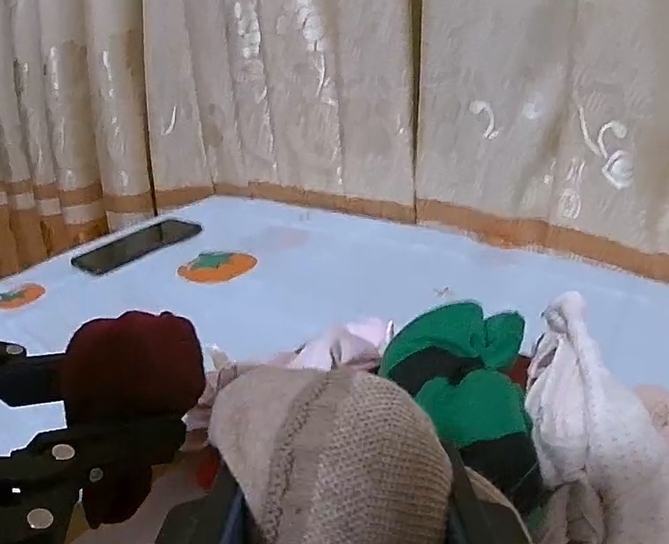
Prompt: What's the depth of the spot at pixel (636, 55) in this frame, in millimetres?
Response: 431 mm.

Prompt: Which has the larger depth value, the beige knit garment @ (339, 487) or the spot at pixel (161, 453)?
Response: The spot at pixel (161, 453).

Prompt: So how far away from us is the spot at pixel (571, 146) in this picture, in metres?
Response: 0.505 m.

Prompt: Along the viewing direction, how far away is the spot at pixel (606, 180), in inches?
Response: 19.7 in.

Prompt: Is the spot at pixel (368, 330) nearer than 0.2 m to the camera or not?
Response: No.

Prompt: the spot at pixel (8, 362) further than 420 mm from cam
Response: No.

